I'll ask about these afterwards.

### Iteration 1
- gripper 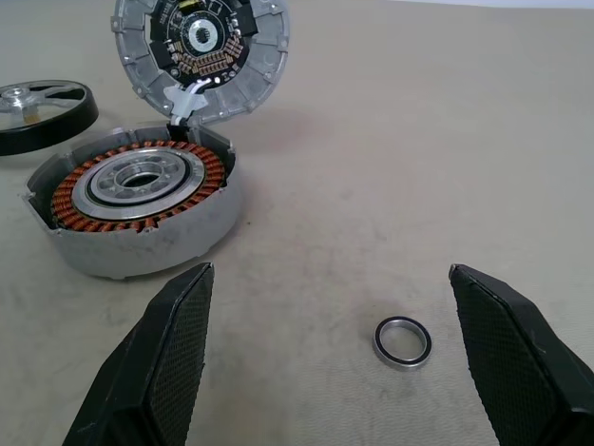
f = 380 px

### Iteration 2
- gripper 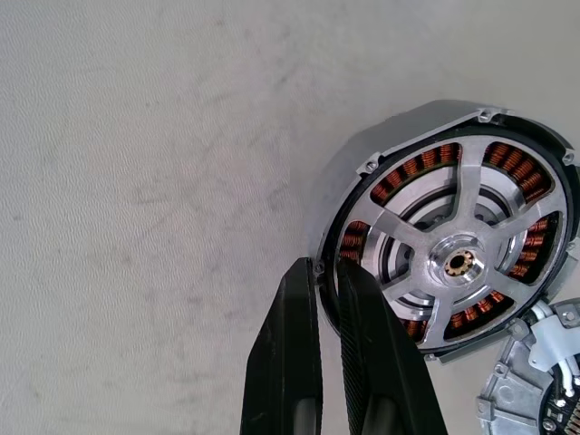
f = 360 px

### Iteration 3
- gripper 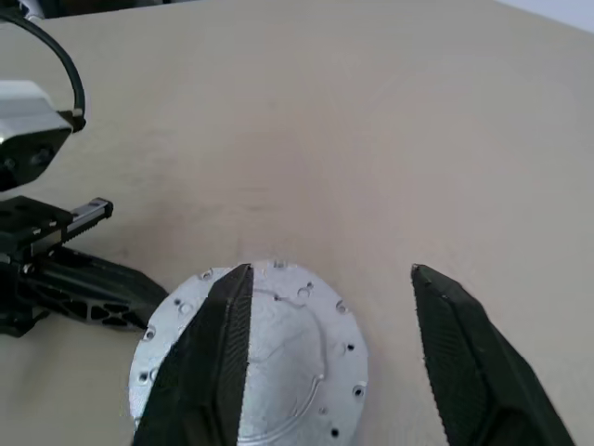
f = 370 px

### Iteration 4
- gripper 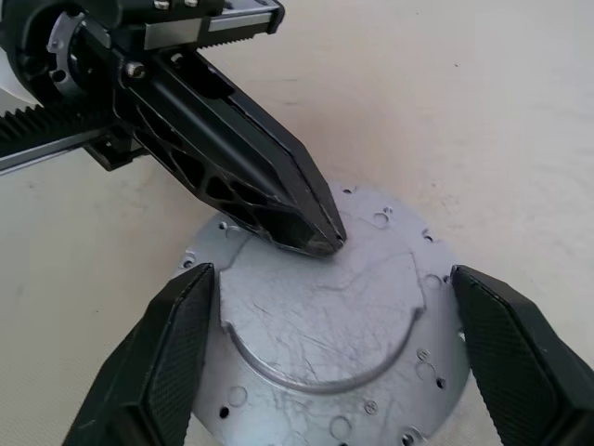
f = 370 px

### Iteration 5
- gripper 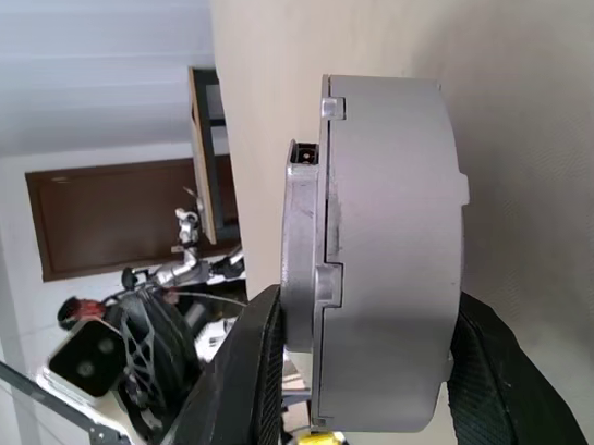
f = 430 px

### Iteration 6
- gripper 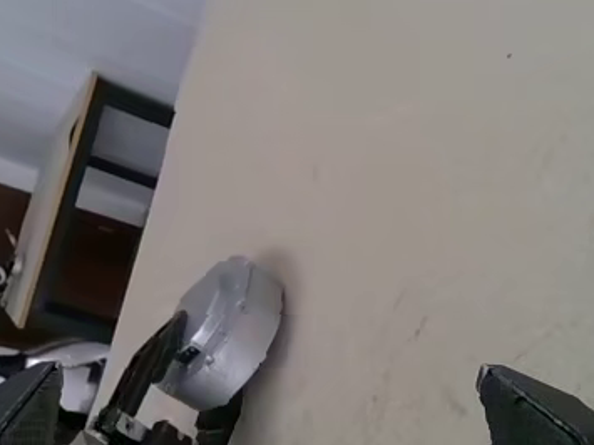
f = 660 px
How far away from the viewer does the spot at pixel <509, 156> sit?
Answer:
9.9 inches
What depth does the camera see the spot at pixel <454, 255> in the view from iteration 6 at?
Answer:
10.1 inches
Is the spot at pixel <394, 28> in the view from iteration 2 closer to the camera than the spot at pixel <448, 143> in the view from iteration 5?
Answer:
no
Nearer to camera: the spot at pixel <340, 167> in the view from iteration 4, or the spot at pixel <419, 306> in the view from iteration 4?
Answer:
the spot at pixel <419, 306> in the view from iteration 4
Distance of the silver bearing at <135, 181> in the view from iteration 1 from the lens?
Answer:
6.8 inches
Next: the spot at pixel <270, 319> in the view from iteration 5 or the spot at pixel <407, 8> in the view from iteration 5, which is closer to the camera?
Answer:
the spot at pixel <270, 319> in the view from iteration 5
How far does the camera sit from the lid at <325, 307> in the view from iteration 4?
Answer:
3.7 inches
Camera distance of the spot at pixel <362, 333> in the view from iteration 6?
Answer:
11.4 inches
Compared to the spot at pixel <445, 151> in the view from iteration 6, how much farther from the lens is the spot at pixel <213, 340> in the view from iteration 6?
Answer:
2.7 inches
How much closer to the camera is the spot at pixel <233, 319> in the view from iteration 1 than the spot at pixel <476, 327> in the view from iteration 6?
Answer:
3.9 inches
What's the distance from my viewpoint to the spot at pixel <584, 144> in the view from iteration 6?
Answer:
8.9 inches
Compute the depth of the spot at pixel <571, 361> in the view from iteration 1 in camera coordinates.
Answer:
2.6 inches
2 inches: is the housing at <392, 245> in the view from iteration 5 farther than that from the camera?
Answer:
yes
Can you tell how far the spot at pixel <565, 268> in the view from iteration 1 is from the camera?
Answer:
6.0 inches
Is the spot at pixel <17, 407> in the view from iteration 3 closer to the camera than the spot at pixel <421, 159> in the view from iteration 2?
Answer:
no
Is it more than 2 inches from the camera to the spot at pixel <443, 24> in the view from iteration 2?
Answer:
yes
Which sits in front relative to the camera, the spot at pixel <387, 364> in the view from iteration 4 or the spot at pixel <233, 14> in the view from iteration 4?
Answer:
the spot at pixel <387, 364> in the view from iteration 4
